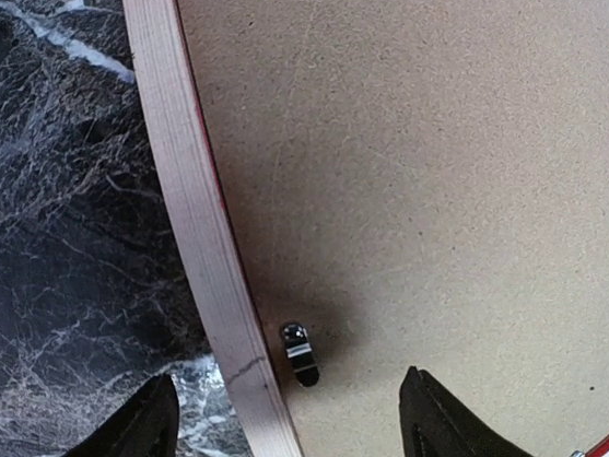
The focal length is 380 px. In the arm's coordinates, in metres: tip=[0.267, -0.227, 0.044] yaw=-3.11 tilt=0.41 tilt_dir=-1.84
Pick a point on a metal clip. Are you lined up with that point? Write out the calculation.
Metal clip: pixel (299, 352)
Spot straight below the gripper: (278, 349)
Gap right in the picture ≈ 0.008 m
Gap up in the picture ≈ -0.001 m
Picture right, in the arm's axes = (cos(yaw), sin(yaw)) = (cos(-3.11), sin(-3.11)) = (-1.000, -0.032)
Picture up, in the arm's axes = (-sin(yaw), cos(yaw)) = (0.032, -1.000)
Move = gap right * picture right + gap up * picture up = 0.008 * (-1.000, -0.032) + (-0.001) * (0.032, -1.000) = (-0.008, 0.001) m
Goal = tip + move = (0.267, -0.227) + (-0.008, 0.001) = (0.259, -0.226) m
Distance to move = sqrt((-0.008)^2 + 0.001^2) = 0.008 m
Lined up (within 0.02 m)? 0.008 < 0.02, so yes
